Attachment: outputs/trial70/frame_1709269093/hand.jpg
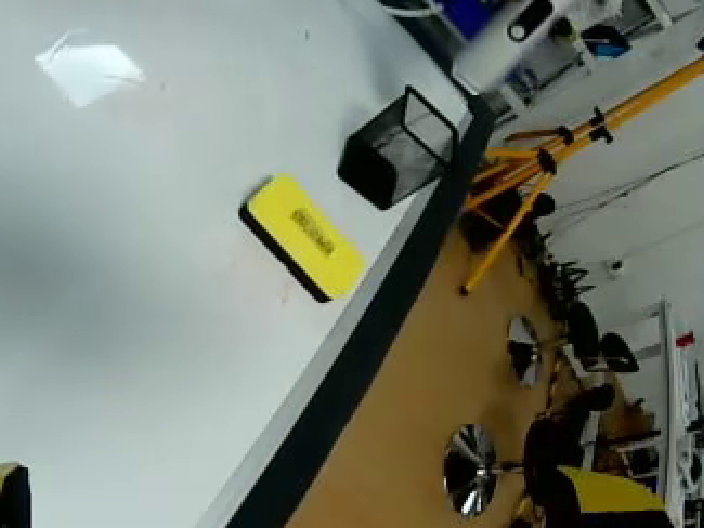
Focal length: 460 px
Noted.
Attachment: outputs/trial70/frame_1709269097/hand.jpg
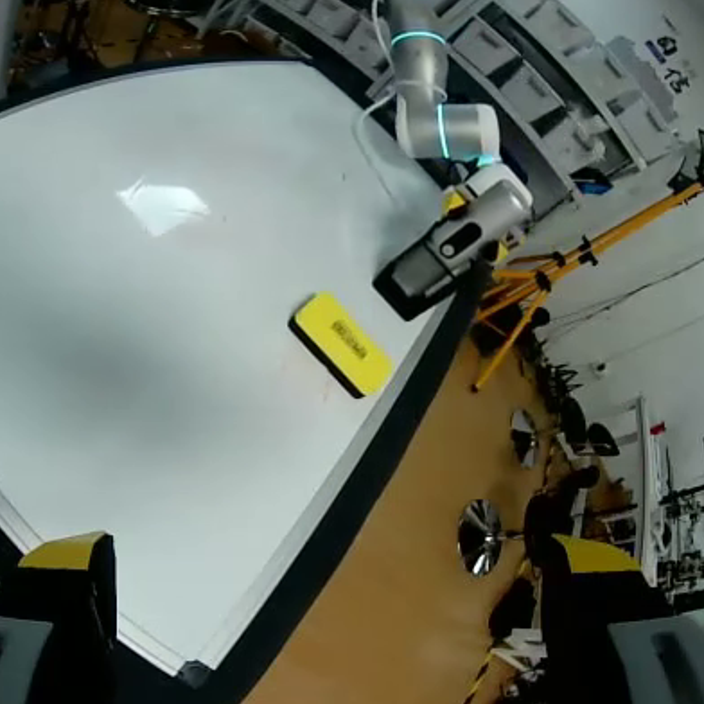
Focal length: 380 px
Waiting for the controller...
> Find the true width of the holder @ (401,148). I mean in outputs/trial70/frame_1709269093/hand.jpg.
8.6 centimeters
